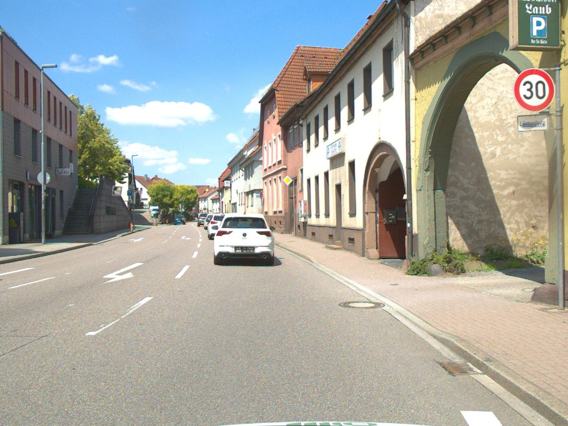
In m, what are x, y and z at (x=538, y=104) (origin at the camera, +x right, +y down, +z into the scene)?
(3.54, -1.45, 7.88)

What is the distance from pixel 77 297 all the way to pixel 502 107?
10.3 meters

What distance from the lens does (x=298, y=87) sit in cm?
3926

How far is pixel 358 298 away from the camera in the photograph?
10083 mm

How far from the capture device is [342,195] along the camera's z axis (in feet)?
71.7

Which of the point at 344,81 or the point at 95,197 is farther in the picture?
the point at 95,197

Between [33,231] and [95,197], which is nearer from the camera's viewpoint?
[33,231]

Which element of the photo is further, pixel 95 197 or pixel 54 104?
pixel 95 197

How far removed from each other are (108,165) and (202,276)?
4261cm

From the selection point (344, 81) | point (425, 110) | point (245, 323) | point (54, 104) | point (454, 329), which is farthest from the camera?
point (54, 104)

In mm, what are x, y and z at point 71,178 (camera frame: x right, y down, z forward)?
(-15808, -2461, 43211)

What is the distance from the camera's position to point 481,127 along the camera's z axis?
13.6m

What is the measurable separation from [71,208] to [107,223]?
4723 millimetres

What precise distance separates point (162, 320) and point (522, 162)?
9.75 metres

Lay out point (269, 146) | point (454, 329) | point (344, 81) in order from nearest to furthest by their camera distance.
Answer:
1. point (454, 329)
2. point (344, 81)
3. point (269, 146)

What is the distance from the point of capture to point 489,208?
44.6 ft

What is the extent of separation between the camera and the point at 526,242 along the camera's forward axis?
45.1ft

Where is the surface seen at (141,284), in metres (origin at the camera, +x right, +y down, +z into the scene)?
(-2.93, 1.40, 11.96)

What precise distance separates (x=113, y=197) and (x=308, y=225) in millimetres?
27644

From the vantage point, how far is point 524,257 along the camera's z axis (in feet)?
42.2

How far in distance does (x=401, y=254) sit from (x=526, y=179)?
5027mm

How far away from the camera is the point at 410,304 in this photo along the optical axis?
936 cm

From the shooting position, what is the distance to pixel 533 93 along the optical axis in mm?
7892
